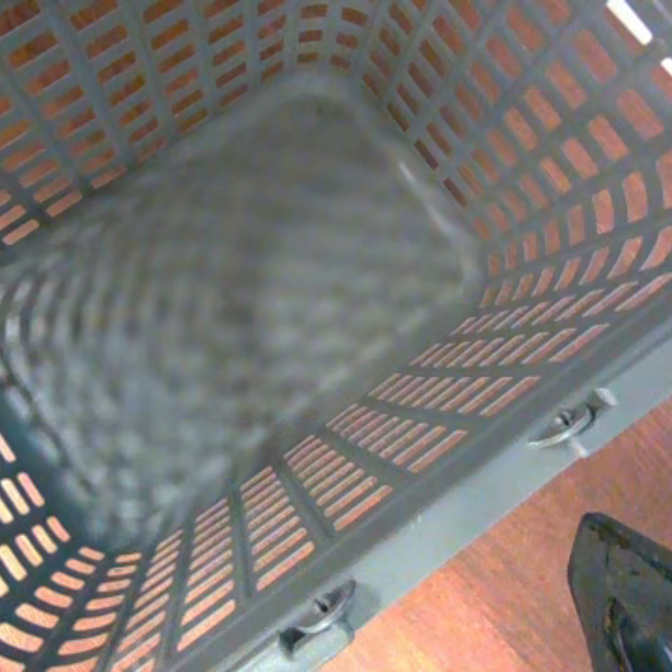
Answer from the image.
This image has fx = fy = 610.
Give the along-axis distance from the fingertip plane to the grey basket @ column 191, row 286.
Ignoring sideways offset, the grey basket @ column 191, row 286 is ahead of the fingertips along the approach axis by 0.351 metres.
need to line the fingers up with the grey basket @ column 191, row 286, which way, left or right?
The grey basket @ column 191, row 286 is positioned to the gripper's left.
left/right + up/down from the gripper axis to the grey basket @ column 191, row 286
To line the gripper up with the grey basket @ column 191, row 286 in its own frame, it should move 0.065 metres left and 0.092 metres down.
